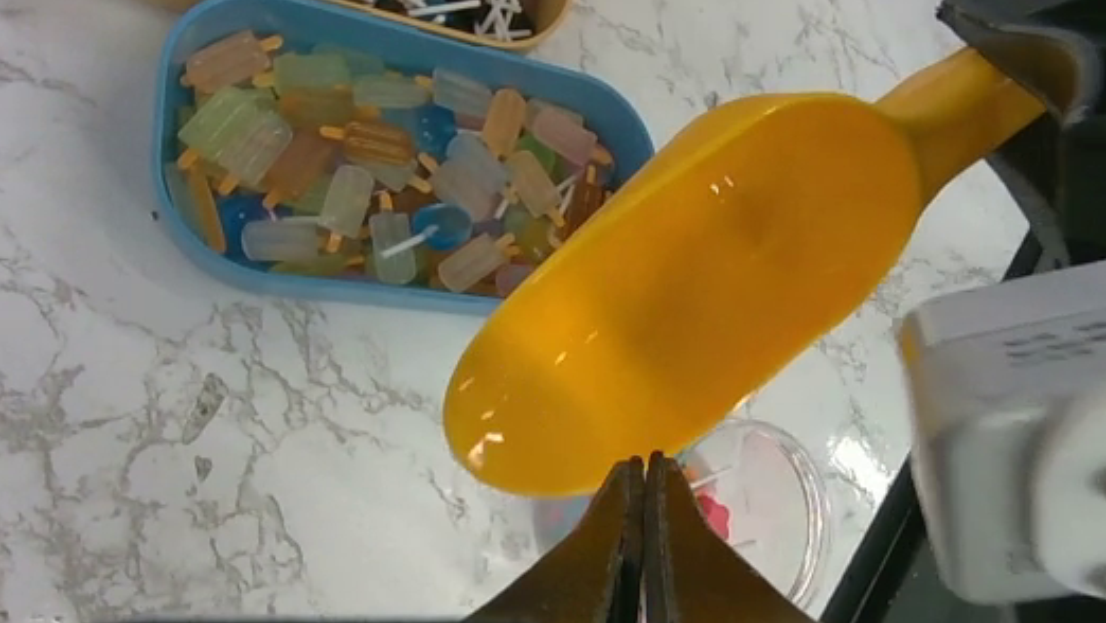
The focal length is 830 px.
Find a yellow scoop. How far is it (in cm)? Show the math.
Position in the image: (770, 219)
Opposite edges: (490, 483), (930, 66)
Span in the image = √((930 − 490)² + (483 − 66)²) = 606 px
True span ≈ 14.9 cm
Depth = focal length × true span / span in the image = 830 × 14.9 / 606 = 20.4 cm
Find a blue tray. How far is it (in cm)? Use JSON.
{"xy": [308, 24], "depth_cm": 30.6}
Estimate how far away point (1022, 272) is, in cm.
57.3
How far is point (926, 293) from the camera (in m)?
0.52
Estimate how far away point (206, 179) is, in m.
0.29
